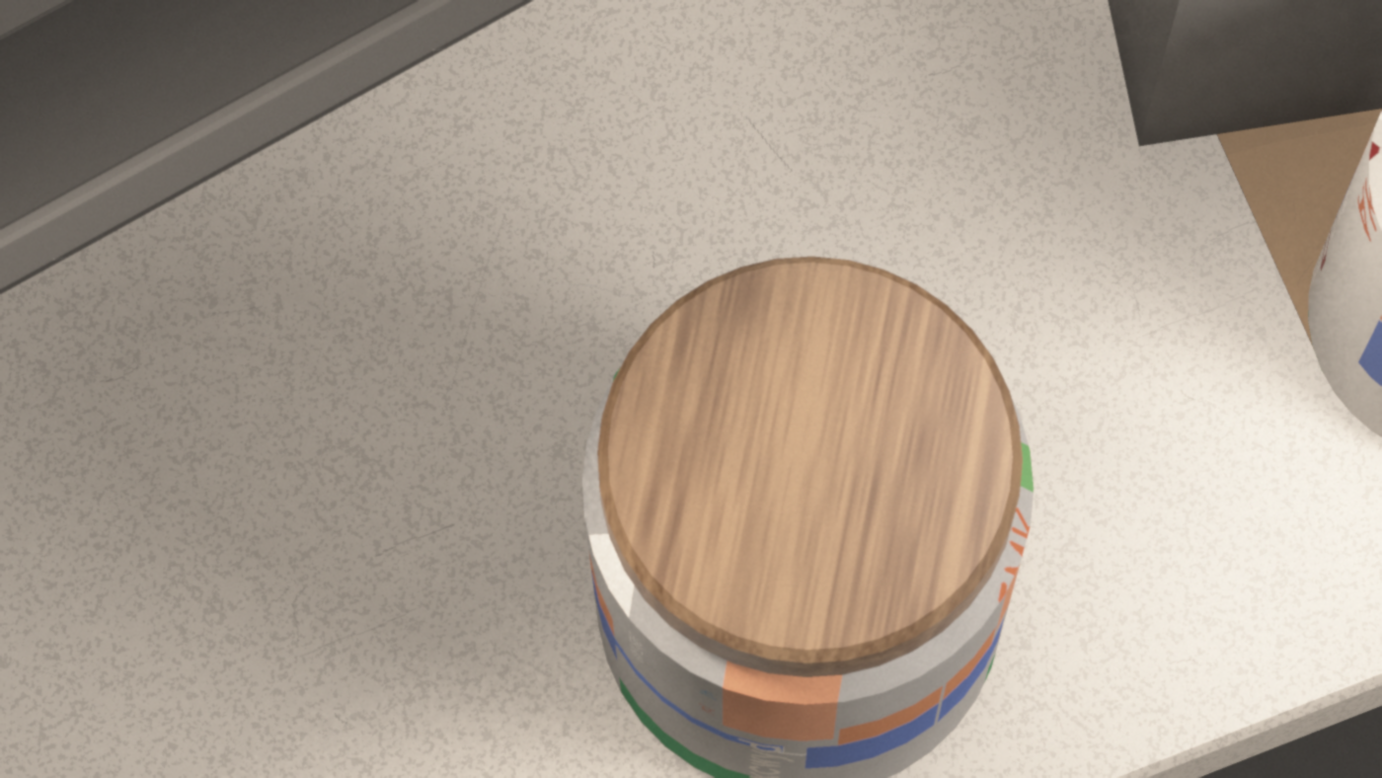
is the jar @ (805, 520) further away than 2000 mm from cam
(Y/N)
N

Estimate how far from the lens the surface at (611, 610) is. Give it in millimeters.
734 mm

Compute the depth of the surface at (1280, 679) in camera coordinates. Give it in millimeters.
803 mm

